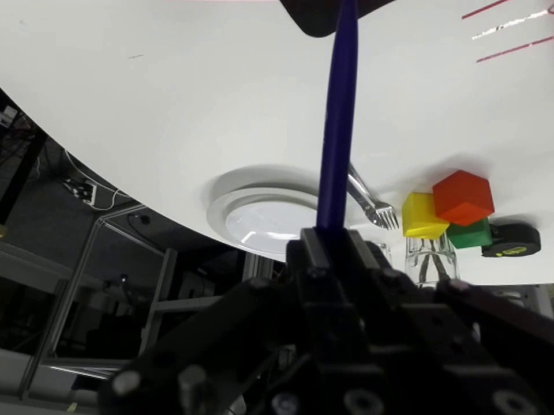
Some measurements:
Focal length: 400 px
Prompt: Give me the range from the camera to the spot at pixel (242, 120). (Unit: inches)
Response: 19.1 in.

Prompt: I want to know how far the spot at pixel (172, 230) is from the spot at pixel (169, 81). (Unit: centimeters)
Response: 243.4 cm.

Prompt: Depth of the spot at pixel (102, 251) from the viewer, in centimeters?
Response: 341.3 cm.

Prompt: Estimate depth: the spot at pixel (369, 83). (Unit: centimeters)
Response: 41.8 cm.

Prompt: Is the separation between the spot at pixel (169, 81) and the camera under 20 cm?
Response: Nope.

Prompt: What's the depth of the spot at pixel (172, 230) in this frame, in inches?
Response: 109.1 in.

